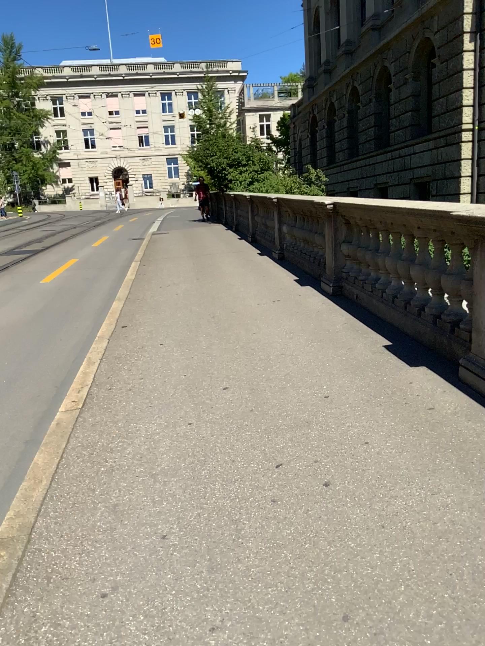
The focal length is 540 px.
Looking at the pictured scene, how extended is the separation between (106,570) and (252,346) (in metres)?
2.72

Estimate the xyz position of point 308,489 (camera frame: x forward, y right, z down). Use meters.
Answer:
(2.44, 0.29, 0.76)

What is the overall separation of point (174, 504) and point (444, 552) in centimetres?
114

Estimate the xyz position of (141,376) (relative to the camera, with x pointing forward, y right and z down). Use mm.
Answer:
(4074, -772, 416)

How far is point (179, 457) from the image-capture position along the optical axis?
2842 millimetres

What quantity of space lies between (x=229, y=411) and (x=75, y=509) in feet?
3.87

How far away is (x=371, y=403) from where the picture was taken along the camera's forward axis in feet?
10.6

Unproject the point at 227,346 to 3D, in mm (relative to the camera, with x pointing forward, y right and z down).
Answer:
(4617, -139, 211)

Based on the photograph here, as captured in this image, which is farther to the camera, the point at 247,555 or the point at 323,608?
the point at 247,555

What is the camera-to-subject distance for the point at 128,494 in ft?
8.26

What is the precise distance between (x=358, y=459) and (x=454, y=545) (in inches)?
27.0

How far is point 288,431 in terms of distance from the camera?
3.01 meters

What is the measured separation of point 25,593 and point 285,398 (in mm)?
1915

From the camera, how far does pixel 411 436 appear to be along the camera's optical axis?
2.79 m

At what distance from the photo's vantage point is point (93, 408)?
11.8 feet

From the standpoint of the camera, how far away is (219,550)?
2.09 meters

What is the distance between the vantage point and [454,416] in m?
2.94

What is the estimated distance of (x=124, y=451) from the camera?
295cm

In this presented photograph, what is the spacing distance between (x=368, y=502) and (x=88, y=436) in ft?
5.62
